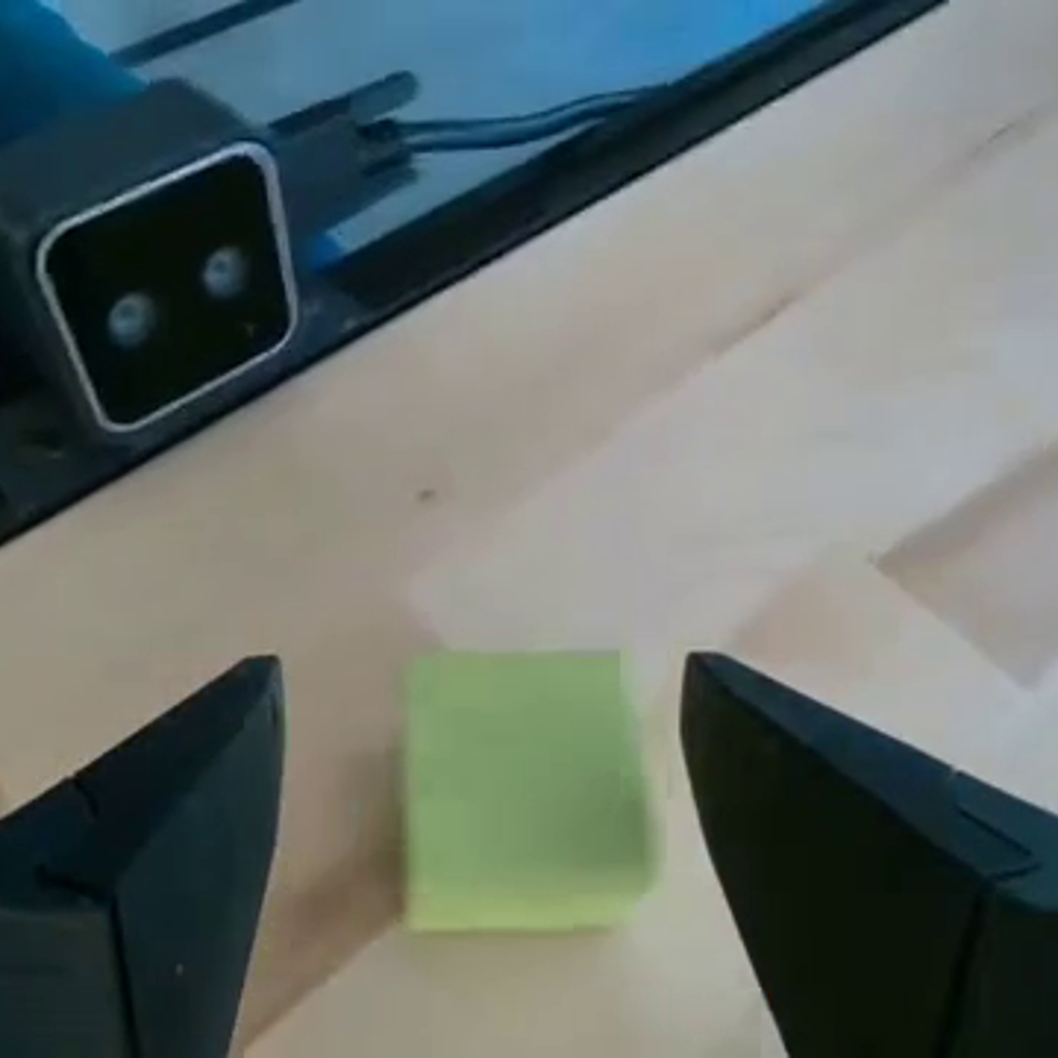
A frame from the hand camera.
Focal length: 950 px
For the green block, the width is 30 mm.
